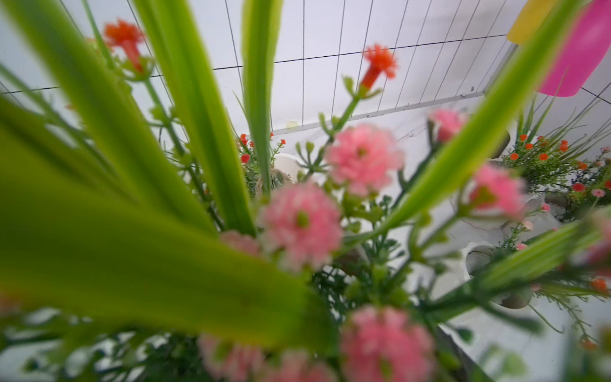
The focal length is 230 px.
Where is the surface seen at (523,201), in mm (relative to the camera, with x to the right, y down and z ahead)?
(320, 15, 341)

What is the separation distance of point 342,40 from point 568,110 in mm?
576

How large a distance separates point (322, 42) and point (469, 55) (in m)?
0.413

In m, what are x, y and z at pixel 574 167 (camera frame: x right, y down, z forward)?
(0.339, -0.028, 0.291)

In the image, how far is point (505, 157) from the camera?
0.325 m

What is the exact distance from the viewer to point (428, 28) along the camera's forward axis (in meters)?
0.510

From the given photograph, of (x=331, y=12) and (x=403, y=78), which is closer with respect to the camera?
(x=331, y=12)

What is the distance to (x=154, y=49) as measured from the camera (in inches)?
1.90

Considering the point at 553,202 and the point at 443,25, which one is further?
the point at 443,25

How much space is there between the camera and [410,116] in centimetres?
58.4

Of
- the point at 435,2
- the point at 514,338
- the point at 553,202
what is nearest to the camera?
the point at 514,338

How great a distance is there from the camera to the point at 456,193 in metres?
0.055

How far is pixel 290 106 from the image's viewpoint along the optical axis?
53.8 cm

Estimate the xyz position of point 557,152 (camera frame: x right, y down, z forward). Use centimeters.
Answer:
(31.8, -4.6, 29.2)

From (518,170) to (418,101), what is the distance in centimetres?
39.3

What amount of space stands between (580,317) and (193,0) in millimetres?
702

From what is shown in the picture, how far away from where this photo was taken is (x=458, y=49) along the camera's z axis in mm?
574

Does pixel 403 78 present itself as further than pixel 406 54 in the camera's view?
Yes

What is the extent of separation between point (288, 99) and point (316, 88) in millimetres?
66

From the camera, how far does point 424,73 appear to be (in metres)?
0.593

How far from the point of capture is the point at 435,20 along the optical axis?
1.643ft

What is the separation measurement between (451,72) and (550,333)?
566 mm

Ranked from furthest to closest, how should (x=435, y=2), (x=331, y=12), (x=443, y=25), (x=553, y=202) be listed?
(x=443, y=25)
(x=435, y=2)
(x=331, y=12)
(x=553, y=202)
